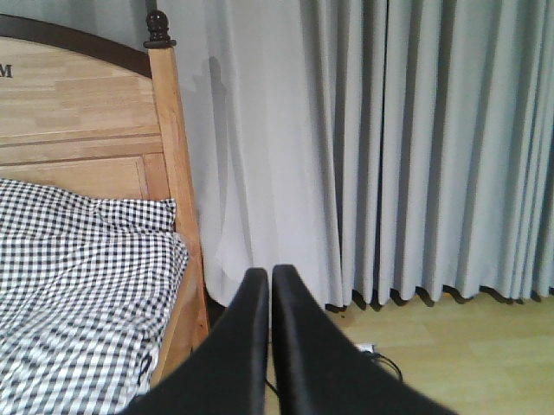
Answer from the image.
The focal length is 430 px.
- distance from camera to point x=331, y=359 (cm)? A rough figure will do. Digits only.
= 7
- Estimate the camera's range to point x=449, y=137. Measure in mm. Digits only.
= 1477
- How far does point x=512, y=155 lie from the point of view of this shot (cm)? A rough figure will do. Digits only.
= 154
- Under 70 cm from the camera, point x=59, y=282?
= No.
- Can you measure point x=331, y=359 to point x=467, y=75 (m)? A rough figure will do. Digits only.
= 1.57
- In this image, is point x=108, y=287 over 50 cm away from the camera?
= Yes.
